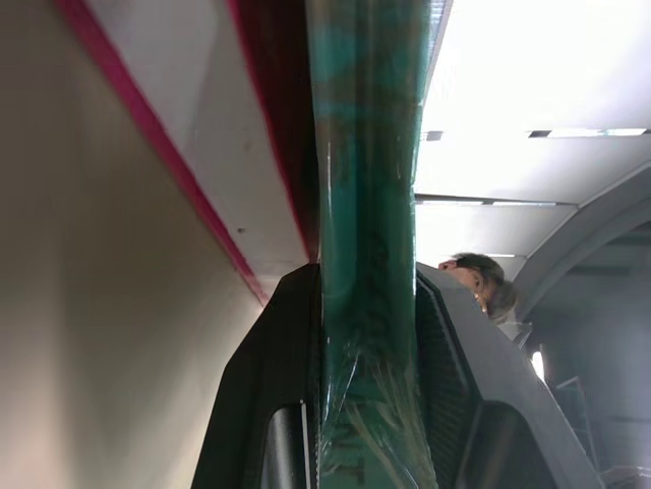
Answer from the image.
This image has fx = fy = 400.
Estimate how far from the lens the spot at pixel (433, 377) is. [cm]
6.9 cm
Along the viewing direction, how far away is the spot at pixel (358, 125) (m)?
0.062 m
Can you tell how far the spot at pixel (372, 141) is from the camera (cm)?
6.3 cm
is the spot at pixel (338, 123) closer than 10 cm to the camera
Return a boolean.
True
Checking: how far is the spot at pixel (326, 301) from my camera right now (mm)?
74 mm
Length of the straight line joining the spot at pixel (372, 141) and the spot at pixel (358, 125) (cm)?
0.3 cm
